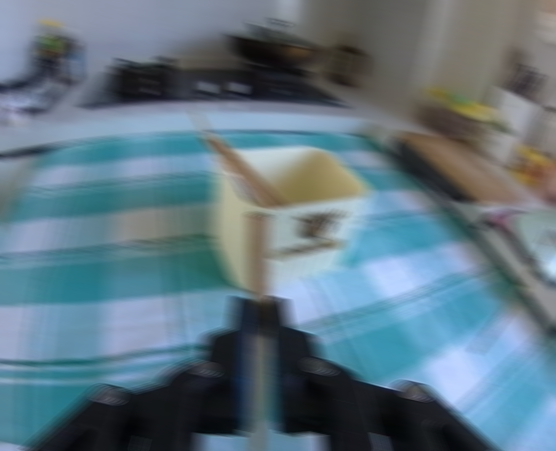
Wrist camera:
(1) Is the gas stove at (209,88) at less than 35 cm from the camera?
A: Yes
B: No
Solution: B: No
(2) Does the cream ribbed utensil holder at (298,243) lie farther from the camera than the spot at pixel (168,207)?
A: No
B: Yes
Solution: A: No
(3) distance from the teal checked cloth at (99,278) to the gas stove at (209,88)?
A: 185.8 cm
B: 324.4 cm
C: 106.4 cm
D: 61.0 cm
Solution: D: 61.0 cm
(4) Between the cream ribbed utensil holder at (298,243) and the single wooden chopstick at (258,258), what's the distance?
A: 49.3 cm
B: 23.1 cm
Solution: B: 23.1 cm
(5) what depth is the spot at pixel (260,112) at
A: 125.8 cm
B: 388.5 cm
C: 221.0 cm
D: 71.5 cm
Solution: D: 71.5 cm
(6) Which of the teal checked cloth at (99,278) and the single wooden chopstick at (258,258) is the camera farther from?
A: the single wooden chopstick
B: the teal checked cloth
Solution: B: the teal checked cloth
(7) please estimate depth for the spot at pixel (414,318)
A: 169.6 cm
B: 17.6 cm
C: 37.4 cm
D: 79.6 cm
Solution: C: 37.4 cm
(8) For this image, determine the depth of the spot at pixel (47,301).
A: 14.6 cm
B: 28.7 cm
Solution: B: 28.7 cm
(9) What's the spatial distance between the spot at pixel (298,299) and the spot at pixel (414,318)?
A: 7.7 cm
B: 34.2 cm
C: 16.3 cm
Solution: C: 16.3 cm
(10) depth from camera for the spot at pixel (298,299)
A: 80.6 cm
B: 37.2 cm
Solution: B: 37.2 cm
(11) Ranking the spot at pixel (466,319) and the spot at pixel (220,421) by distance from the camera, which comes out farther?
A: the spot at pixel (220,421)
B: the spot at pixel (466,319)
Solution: B: the spot at pixel (466,319)
